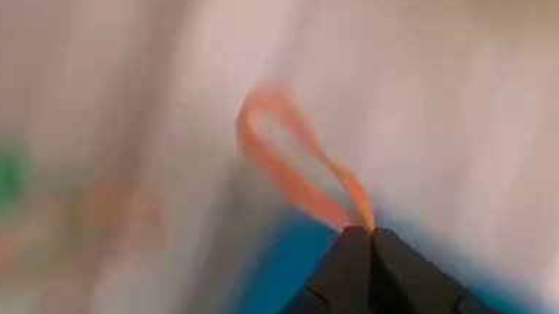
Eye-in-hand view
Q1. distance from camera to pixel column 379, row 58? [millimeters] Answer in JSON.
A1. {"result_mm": 234}

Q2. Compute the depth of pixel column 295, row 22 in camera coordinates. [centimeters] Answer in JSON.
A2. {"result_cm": 22.5}

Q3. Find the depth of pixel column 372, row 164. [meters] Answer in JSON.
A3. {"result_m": 0.237}

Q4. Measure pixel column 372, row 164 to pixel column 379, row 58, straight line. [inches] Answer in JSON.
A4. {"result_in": 2.1}

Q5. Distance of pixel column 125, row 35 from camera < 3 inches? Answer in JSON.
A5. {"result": false}

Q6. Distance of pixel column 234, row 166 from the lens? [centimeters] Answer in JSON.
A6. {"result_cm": 22.5}

